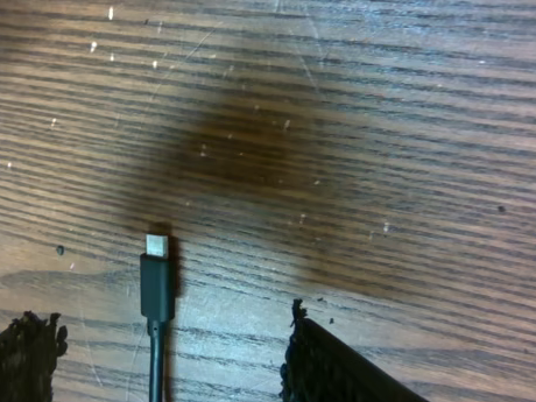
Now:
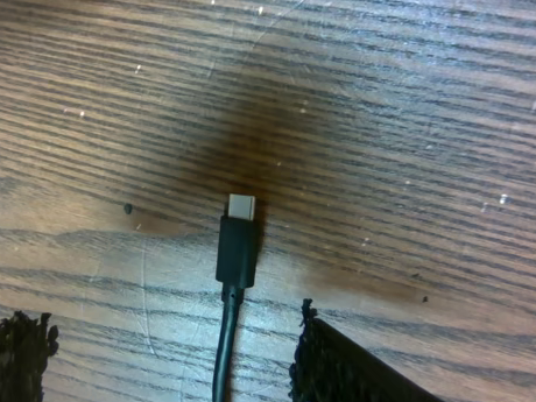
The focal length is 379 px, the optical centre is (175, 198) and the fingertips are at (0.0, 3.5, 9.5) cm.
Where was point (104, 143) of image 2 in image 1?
[32, 191]
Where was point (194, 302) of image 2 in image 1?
[129, 333]
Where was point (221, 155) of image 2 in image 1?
[137, 198]
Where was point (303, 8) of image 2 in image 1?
[192, 61]
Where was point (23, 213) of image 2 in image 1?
out of view
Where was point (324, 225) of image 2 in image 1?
[235, 257]
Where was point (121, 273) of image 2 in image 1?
[62, 309]
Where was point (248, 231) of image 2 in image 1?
[163, 268]
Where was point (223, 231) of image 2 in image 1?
[142, 268]
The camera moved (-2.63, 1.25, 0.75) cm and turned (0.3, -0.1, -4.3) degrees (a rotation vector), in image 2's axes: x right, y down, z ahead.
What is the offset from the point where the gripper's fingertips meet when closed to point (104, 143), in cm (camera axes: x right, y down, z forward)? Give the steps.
Same point in image 1: (32, 191)
Lens distortion: small
Corrected for the turn = (32, 191) rotated by (-0.3, 0.1, 4.3) degrees = (34, 182)
Parallax in x = 34 - 104 = -70 px
Pixels from centre = 34 - 175 = -141 px
Depth = (focal length * move right - pixels from centre * move ahead) / parallax = (379 * (-2.63) - (-141) * 0.75) / (-70) = (-996.77 - (-105.75)) / (-70) = -891.02 / (-70) = 12.7 cm
Right of the camera = (x - centre x) * depth / focal length = (104 - 175) * 12.7 / 379 = -2.4 cm
Down from the camera = (y - centre y) * depth / focal length = (143 - 198) * 12.7 / 379 = -1.8 cm
From the fingertips = (right, down, depth) - fingertips = (-2.4, -1.8, 12.7) - (0.0, 3.5, 9.5) = (-2.4, -5.3, 3.2) cm
Would closing now pinch that exact spot? no
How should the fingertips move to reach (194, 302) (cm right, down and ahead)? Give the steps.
Same point in image 1: (129, 333)
Lens distortion: small
Corrected for the turn = (129, 333) rotated by (-0.3, 0.1, 4.3) degrees = (120, 331)
Parallax in x = 120 - 194 = -74 px
Pixels from centre = 120 - 175 = -55 px
Depth = (focal length * move right - pixels from centre * move ahead) / parallax = (379 * (-2.63) - (-55) * 0.75) / (-74) = (-996.77 - (-41.25)) / (-74) = -955.52 / (-74) = 12.9 cm
Right of the camera = (x - centre x) * depth / focal length = (194 - 175) * 12.9 / 379 = 0.6 cm
Down from the camera = (y - centre y) * depth / focal length = (302 - 198) * 12.9 / 379 = 3.5 cm
From the fingertips = (right, down, depth) - fingertips = (0.6, 3.5, 12.9) - (0.0, 3.5, 9.5) = (0.6, 0.0, 3.4) cm
Would closing now pinch that exact spot? no
